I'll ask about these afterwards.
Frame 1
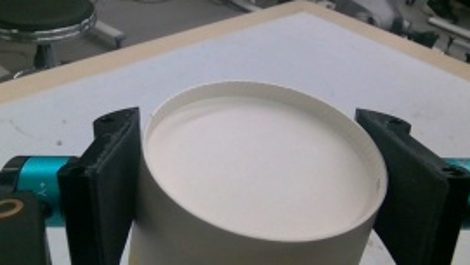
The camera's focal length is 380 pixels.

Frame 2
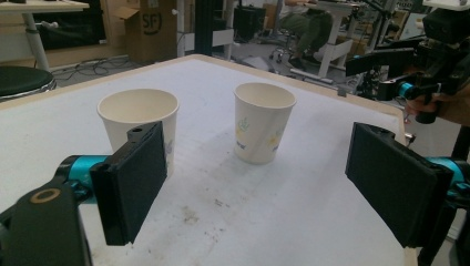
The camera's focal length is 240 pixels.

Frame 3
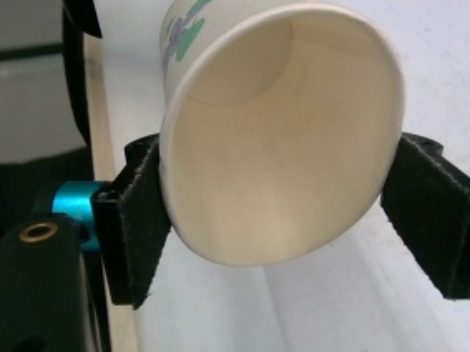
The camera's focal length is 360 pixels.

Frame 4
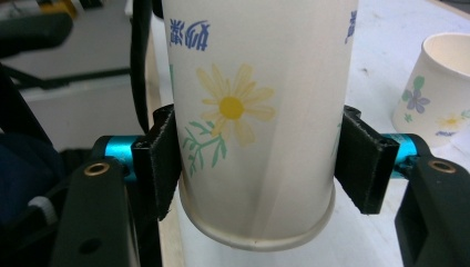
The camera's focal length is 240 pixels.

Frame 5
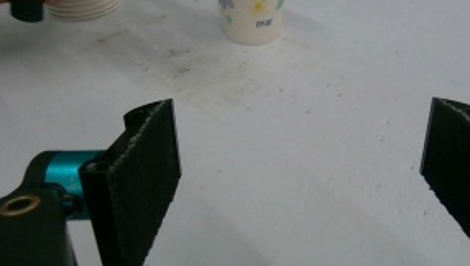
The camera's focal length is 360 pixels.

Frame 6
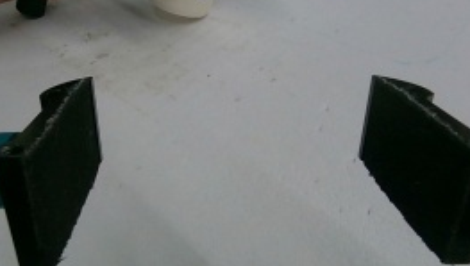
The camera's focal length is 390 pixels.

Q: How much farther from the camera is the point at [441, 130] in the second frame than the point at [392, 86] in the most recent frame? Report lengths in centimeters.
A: 193.6 centimetres.
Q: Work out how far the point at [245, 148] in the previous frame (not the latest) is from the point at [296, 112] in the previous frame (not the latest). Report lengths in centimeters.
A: Around 5.0 centimetres.
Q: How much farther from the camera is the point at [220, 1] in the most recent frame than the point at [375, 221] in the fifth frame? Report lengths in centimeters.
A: 16.7 centimetres.
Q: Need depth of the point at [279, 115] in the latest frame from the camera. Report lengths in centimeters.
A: Around 24.3 centimetres.
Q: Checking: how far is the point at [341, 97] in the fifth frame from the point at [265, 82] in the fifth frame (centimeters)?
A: Around 6.0 centimetres.
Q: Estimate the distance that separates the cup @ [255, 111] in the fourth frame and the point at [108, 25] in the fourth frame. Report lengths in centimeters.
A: Around 221.0 centimetres.
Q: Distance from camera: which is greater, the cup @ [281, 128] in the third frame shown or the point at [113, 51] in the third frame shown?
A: The point at [113, 51] in the third frame shown.
